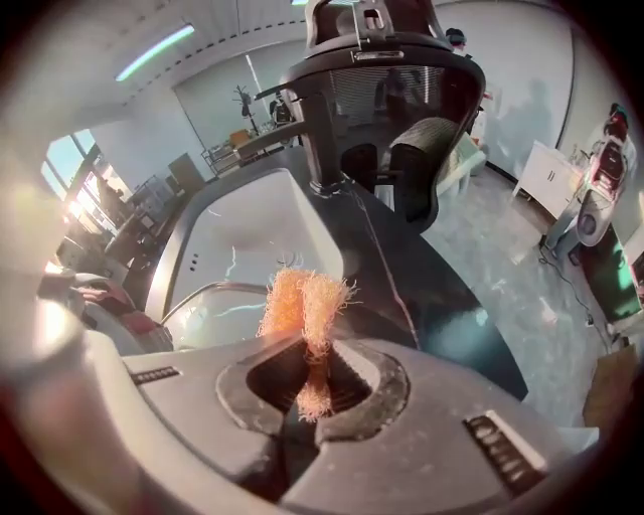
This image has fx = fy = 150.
How far off is the fluffy orange scrubbing cloth @ <301, 301> from pixel <422, 241> in inches? Return JSON.
Answer:
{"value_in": 6.0}
Tell me whether the fluffy orange scrubbing cloth @ <301, 301> is closer to the camera than pixel <422, 241>. Return JSON.
Answer:
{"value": true}
Tell me the distance from the viewpoint to pixel <224, 136>. Use inches. Return JSON.
Answer:
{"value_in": 99.8}
Which is nearer to the camera, would you say: pixel <344, 250> or pixel <282, 317>? Return JSON.
Answer:
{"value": "pixel <282, 317>"}
Please tell me the depth of pixel <264, 126> as seen from the camera. Use inches. Return JSON.
Answer:
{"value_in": 107.6}
Which is nearer to us in this shot, pixel <378, 288> or pixel <367, 216>? Return JSON.
Answer:
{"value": "pixel <378, 288>"}
Quick check: how far is pixel <282, 317> from pixel <264, 126> in inches? Return JSON.
Answer:
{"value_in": 163.5}
